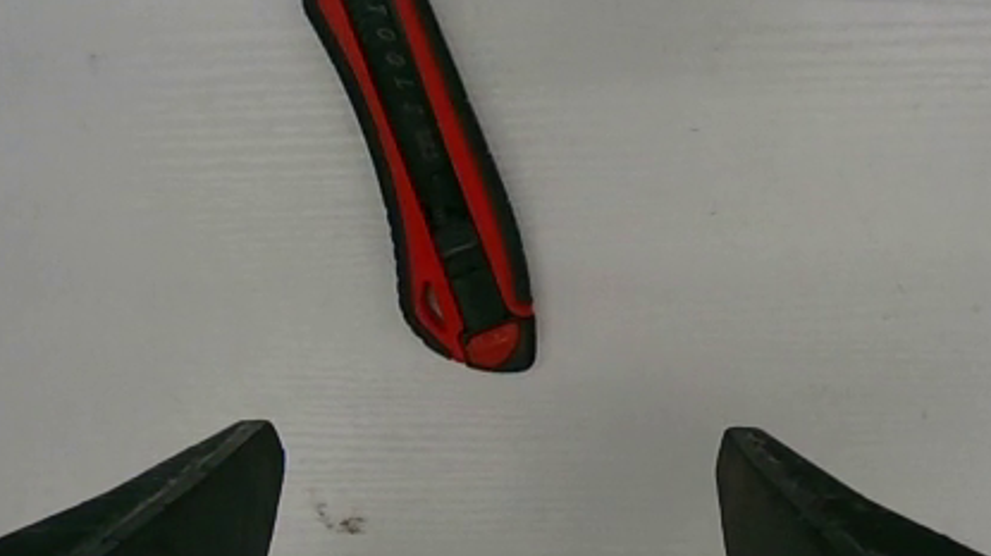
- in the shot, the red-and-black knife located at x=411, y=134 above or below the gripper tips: Above.
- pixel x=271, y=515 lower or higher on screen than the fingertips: Lower.
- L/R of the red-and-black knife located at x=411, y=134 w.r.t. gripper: Left.
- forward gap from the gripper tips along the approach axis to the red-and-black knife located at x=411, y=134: 0.128 m.
